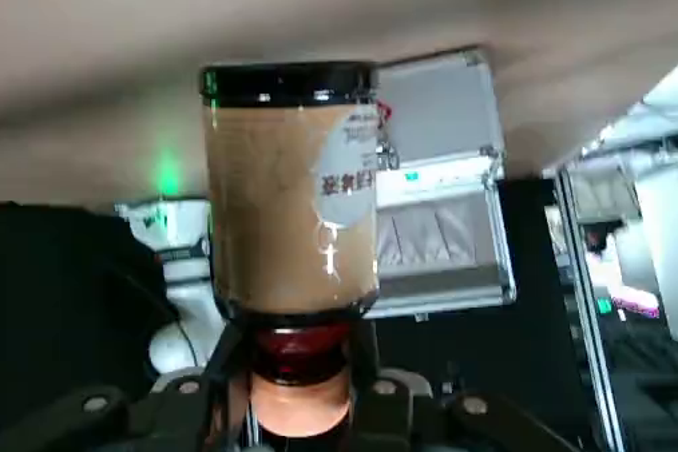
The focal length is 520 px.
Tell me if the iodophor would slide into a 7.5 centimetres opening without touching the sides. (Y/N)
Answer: Y
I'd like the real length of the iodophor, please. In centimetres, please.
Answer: 5.5 centimetres
